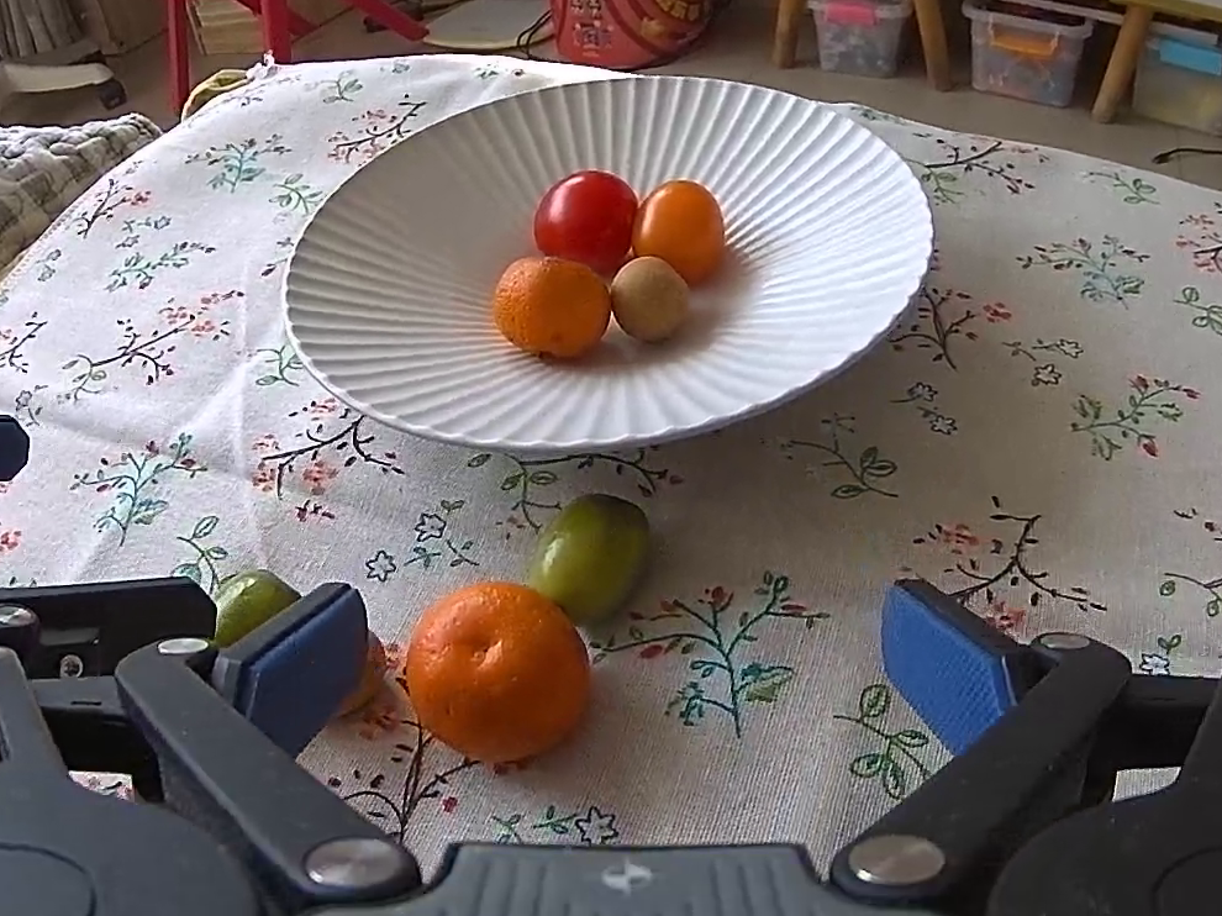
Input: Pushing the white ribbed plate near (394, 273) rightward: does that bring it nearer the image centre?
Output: Yes
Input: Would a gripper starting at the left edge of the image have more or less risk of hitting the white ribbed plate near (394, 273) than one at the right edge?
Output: More
